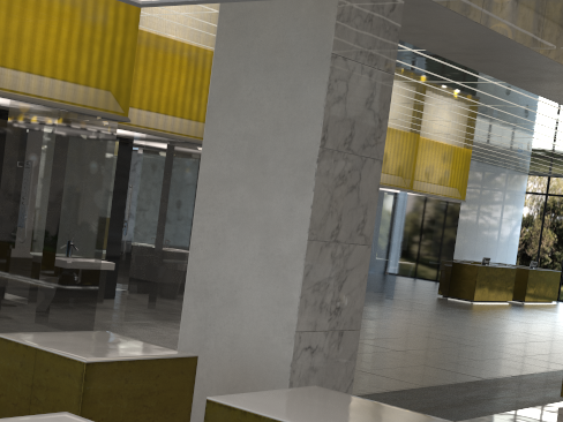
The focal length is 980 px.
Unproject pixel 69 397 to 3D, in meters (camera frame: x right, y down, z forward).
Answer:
(-1.83, 1.62, 8.32)

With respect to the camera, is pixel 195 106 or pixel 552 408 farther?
pixel 195 106

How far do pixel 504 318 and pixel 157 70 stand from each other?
60.9ft

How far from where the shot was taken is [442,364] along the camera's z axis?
20.2 metres

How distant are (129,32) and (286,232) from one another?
733cm

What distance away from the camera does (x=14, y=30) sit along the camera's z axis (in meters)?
14.8

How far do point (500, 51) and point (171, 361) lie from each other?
8.31 m

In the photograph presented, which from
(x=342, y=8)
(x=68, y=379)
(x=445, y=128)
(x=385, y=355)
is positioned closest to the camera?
(x=68, y=379)

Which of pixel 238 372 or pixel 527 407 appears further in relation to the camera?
pixel 527 407

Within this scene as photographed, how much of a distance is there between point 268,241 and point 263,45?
2212 millimetres

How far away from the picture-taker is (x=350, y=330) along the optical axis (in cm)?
1167

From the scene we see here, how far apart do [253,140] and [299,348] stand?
2392 mm

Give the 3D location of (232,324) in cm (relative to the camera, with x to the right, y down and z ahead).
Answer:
(-57, 130, 1122)

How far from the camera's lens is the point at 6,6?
14.6 meters

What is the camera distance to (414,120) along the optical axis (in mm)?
31287

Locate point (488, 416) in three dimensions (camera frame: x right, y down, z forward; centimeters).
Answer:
(298, 305, 1510)

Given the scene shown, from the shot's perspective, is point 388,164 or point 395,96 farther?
point 388,164

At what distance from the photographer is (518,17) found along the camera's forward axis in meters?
14.5

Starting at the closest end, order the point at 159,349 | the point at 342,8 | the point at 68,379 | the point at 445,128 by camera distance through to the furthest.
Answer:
the point at 68,379 → the point at 159,349 → the point at 342,8 → the point at 445,128

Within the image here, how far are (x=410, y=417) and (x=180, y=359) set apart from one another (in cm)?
240

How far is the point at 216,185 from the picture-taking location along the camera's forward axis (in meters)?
11.5

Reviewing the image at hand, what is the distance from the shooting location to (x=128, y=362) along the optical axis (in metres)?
8.69

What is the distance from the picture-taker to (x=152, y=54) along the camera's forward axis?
19696 millimetres
